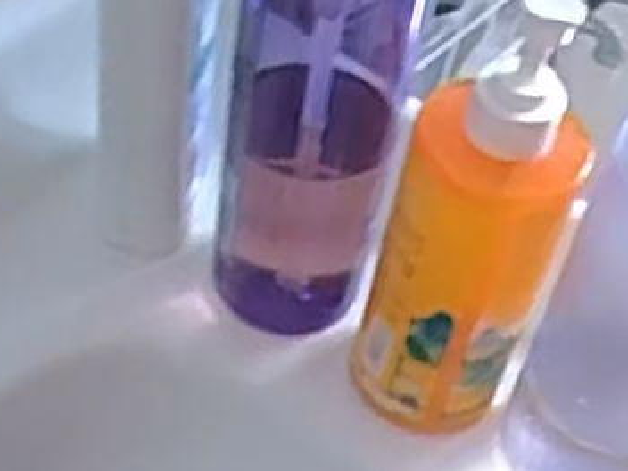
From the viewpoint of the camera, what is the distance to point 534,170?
0.460m

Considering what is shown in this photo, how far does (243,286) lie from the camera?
58.3cm

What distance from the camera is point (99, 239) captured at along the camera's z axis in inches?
23.04

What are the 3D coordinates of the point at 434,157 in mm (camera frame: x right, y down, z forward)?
(41, -27, 460)

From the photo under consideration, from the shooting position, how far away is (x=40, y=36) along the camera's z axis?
0.628 meters

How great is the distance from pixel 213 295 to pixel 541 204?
7.13 inches

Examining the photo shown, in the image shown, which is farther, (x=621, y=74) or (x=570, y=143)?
(x=621, y=74)

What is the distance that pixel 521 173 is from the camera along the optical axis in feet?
1.506

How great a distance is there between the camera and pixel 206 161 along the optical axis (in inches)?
23.26

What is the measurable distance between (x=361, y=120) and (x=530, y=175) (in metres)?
0.115

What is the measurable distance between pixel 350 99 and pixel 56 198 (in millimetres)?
137

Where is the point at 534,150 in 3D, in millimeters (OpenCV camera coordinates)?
(74, -29, 459)

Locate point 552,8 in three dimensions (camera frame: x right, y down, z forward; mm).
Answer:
(75, -72, 426)

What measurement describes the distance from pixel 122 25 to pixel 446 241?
0.152 metres

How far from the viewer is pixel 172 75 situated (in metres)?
0.531

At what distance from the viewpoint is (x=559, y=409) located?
504mm

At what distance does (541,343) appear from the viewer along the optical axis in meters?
0.502

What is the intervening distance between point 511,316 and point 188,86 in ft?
0.513

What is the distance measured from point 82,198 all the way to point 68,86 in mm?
89
